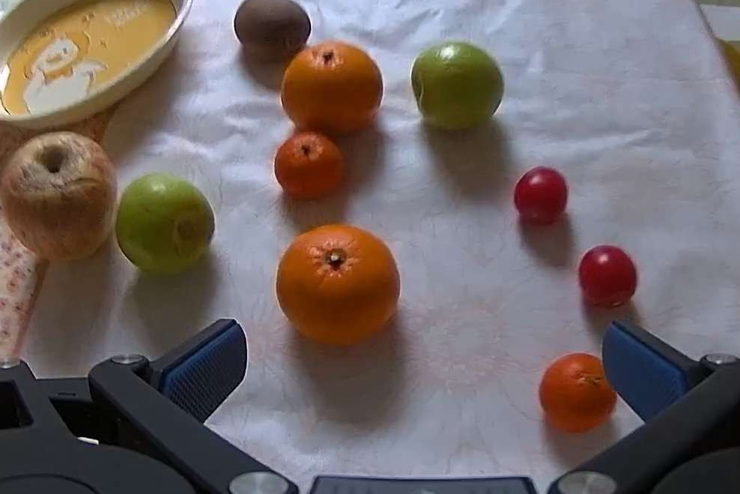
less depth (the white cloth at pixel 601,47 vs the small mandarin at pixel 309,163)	the small mandarin
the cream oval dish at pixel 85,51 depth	37.7 centimetres
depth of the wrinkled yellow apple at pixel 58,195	24.2 centimetres
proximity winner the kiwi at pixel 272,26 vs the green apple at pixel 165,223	the green apple
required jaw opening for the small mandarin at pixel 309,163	4.0 centimetres
